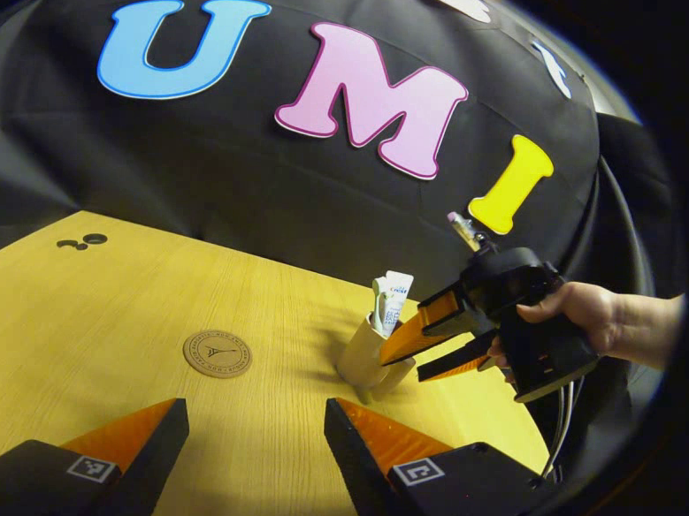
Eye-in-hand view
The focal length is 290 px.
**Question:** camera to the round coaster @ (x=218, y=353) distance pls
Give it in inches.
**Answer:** Roughly 12.0 inches from the viewpoint.

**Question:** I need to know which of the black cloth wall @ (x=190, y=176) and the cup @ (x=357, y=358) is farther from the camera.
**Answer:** That's the black cloth wall.

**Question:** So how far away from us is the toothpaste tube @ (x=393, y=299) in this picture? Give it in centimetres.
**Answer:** I'd say 39.3 centimetres.

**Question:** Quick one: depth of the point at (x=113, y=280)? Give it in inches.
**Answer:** About 13.0 inches.

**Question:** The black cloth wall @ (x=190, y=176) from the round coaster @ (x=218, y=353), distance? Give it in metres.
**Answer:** Close to 0.405 metres.

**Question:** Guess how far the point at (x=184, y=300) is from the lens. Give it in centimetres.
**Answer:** About 37.4 centimetres.

